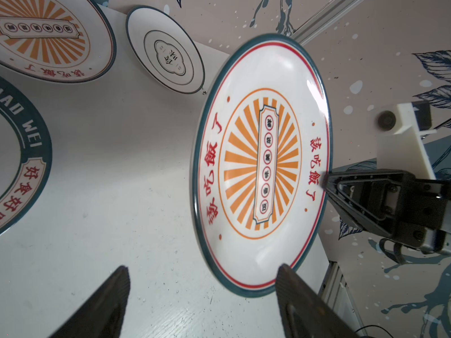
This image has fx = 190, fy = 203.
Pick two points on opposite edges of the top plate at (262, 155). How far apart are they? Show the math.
Real size ~ 17.7 cm
Edge pixels: (238, 294), (283, 36)
Size in the image = sqrt((283 - 238)**2 + (294 - 36)**2) = 262 px
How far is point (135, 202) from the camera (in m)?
0.268
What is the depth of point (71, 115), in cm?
24.5
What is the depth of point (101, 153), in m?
0.256
